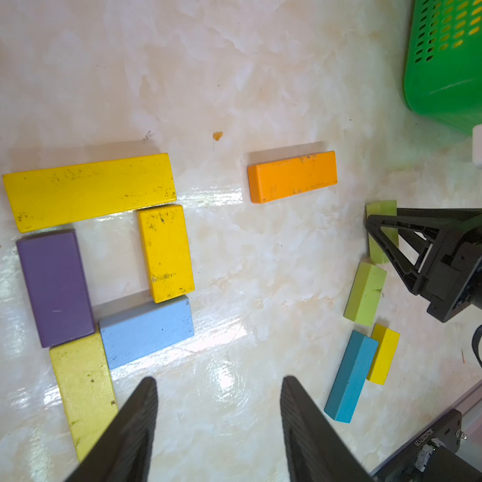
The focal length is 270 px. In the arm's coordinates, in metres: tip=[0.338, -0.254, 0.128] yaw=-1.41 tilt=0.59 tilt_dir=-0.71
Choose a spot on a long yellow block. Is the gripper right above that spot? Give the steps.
Long yellow block: pixel (89, 191)
Going straight down, the gripper lands at: (155, 301)
Offset right in the image ≈ -0.037 m
Offset up in the image ≈ 0.069 m
Image right, in the arm's axes = (cos(yaw), sin(yaw)) = (cos(-1.41), sin(-1.41)) = (0.160, -0.987)
Image up, in the arm's axes = (-sin(yaw), cos(yaw)) = (0.987, 0.160)
Move = offset right × image right + offset up × image up = -0.037 × (0.160, -0.987) + 0.069 × (0.987, 0.160) = (0.062, 0.048) m
Goal = tip + move = (0.338, -0.254) + (0.062, 0.048) = (0.400, -0.206) m
Distance to move = √(0.062² + 0.048²) = 0.078 m
Lined up (within 0.02 m)? 0.078 ≥ 0.02, so no
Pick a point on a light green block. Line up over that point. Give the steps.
Light green block: pixel (377, 251)
Going straight down, the gripper lands at: (155, 301)
Offset right in the image ≈ 0.237 m
Offset up in the image ≈ 0.016 m
Image right, in the arm's axes = (cos(yaw), sin(yaw)) = (cos(-1.41), sin(-1.41)) = (0.160, -0.987)
Image up, in the arm's axes = (-sin(yaw), cos(yaw)) = (0.987, 0.160)
Move = offset right × image right + offset up × image up = 0.237 × (0.160, -0.987) + 0.016 × (0.987, 0.160) = (0.054, -0.231) m
Goal = tip + move = (0.338, -0.254) + (0.054, -0.231) = (0.392, -0.485) m
Distance to move = √(0.054² + (-0.231)²) = 0.237 m
Already lined up (within 0.02 m)? 0.237 ≥ 0.02, so no
